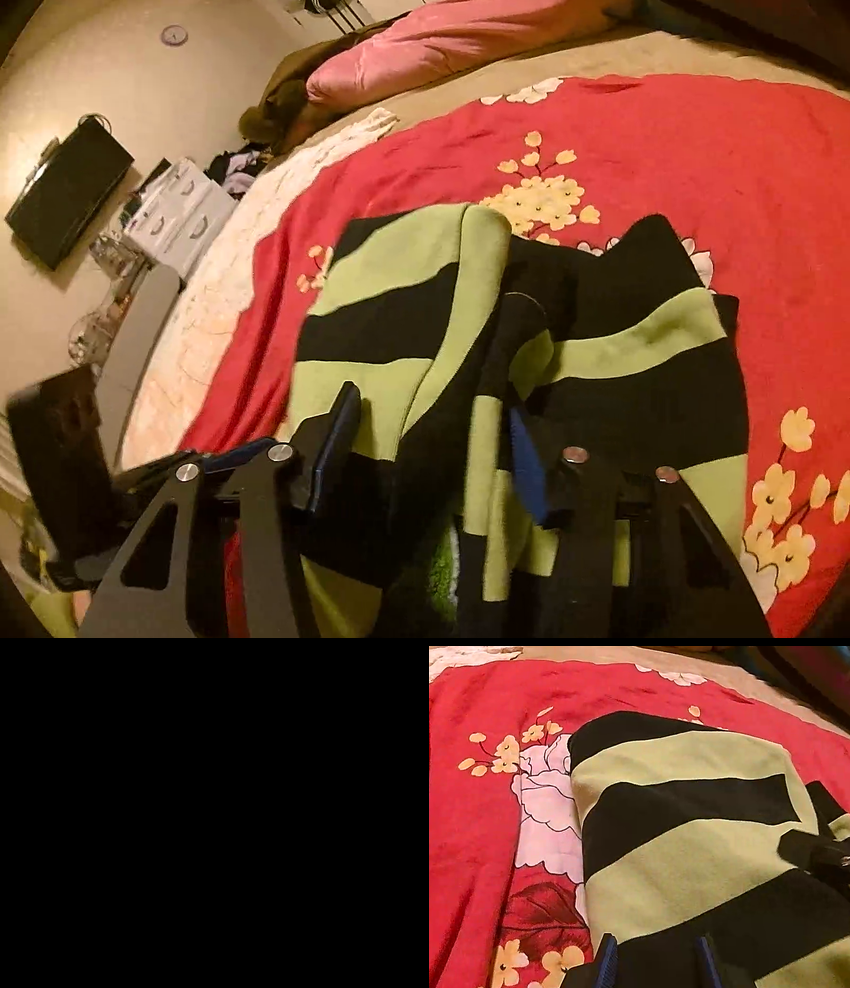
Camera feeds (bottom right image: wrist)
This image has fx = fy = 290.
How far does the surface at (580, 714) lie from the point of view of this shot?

~29.4 cm

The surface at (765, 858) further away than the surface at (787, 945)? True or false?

True

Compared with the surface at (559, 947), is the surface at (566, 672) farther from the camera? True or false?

True

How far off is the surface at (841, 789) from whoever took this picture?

~34.6 cm

